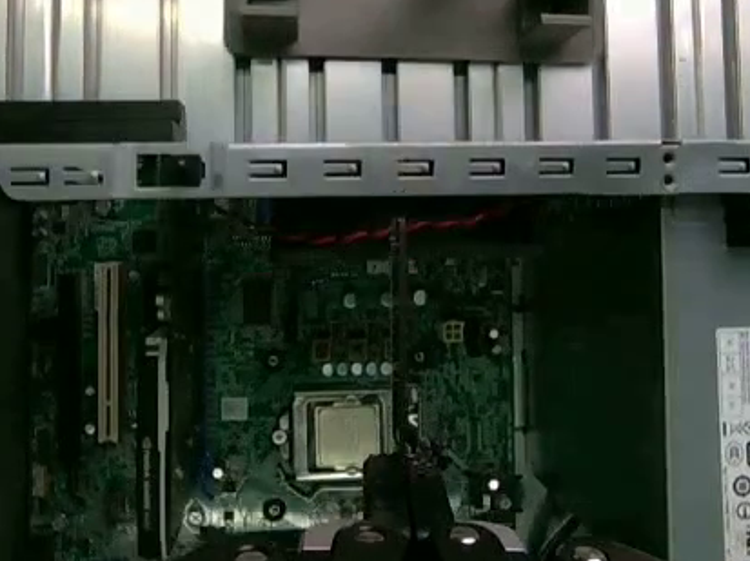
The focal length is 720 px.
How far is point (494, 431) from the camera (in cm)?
37.6
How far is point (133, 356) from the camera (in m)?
0.352
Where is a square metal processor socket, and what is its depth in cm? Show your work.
Position in the image: (342, 427)
Edge pixels: (342, 391), (342, 482)
Span in pixels = 482 - 391 = 91 px
True span ≈ 4.6 cm
Distance = focal length · true span / span in pixels = 720 · 4.6 / 91 = 36.4 cm
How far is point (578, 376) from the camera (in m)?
0.312
